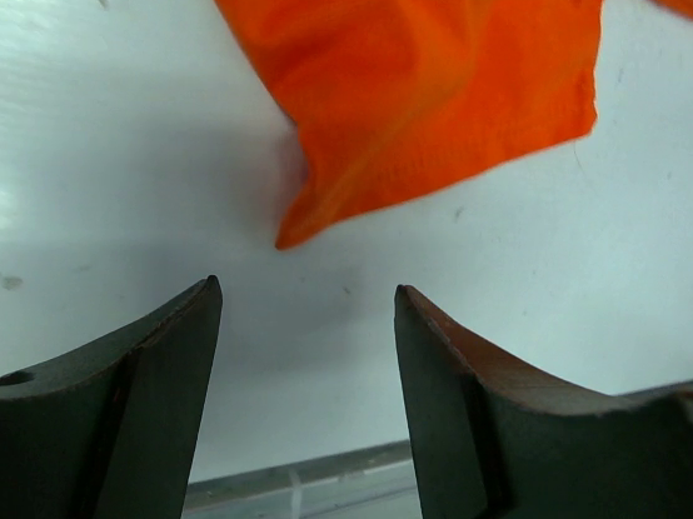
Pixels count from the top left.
Input: Does the orange cloth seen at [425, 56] appear on the left or right relative to the tool tip?
Output: right
Input: what is distance of the orange cloth to the camera
No need to be exact.
Output: around 6 in
